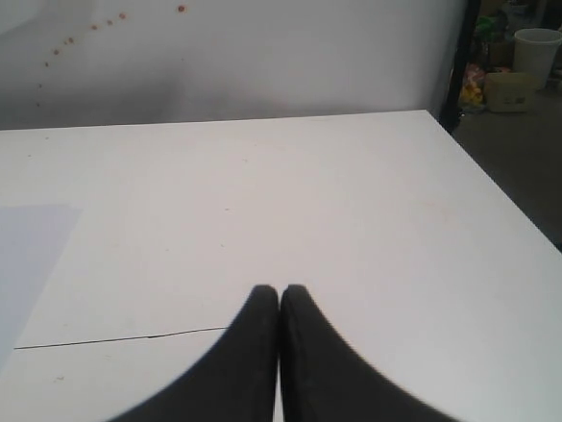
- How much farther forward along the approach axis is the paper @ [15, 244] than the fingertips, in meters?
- 0.306 meters along the approach axis.
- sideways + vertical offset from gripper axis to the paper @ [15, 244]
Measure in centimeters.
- It's 23.6 centimeters left and 11.0 centimeters down.
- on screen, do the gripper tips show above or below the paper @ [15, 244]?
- In the picture, the gripper tips are below the paper @ [15, 244].
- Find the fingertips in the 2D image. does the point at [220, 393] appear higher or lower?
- In the 2D image, the point at [220, 393] appears lower than the fingertips.
